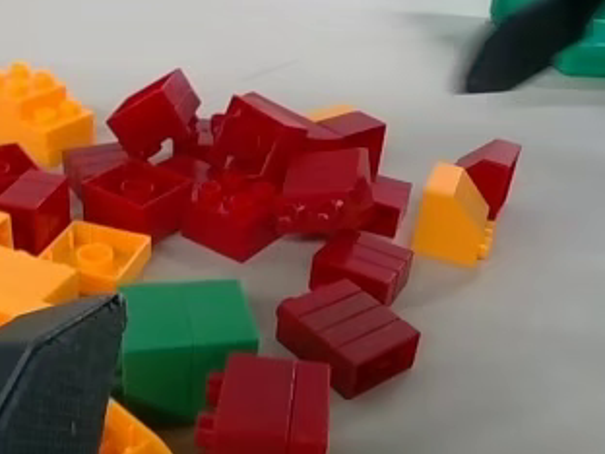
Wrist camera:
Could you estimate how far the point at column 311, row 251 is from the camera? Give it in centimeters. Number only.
32
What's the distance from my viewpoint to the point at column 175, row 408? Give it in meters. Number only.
0.22
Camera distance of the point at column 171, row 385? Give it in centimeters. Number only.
22
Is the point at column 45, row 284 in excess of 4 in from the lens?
yes
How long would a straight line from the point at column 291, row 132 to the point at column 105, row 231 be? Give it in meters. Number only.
0.09
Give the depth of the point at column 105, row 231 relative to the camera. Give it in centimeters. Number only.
27
